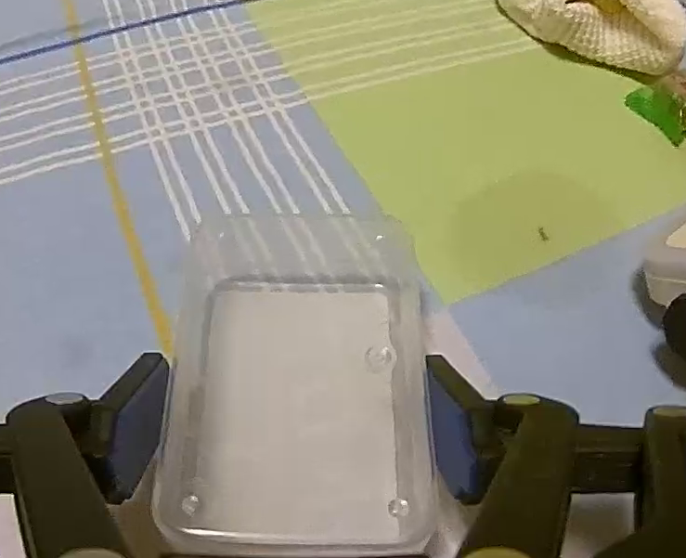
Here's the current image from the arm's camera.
What's the camera's distance to the spot at pixel (187, 398)? Measure in millimeters. No need to be exact. Digits only. 166
Compare the depth of the spot at pixel (389, 68) and the spot at pixel (76, 173); which is closer to the camera? spot at pixel (76, 173)
How far is the spot at pixel (87, 504) from me, looking through this camera? Measure in millimeters. No need to be exact. Digits only. 73
Range to the spot at pixel (11, 319)? Measure in millimeters. No need to be exact. Digits only. 184
Compute the depth of the spot at pixel (44, 149) in camera coordinates. Measure in millimeters. No need to be exact. Digits only. 226
Distance of the spot at pixel (669, 473) from the lens? Measure in millimeters. No need to be exact. Digits only. 78
